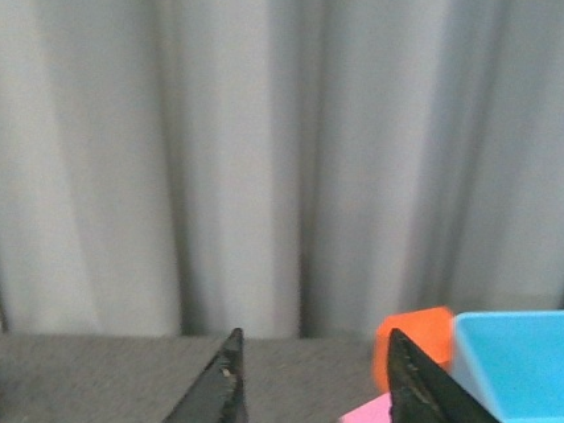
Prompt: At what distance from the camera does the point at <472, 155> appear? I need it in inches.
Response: Approx. 18.9 in.

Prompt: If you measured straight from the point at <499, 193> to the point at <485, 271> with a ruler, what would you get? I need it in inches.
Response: Approx. 3.2 in.

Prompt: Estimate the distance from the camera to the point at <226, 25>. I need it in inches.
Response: Approx. 14.2 in.

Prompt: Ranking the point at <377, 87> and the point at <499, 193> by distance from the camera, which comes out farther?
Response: The point at <499, 193>.

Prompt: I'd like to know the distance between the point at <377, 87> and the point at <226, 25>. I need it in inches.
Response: Approx. 5.0 in.

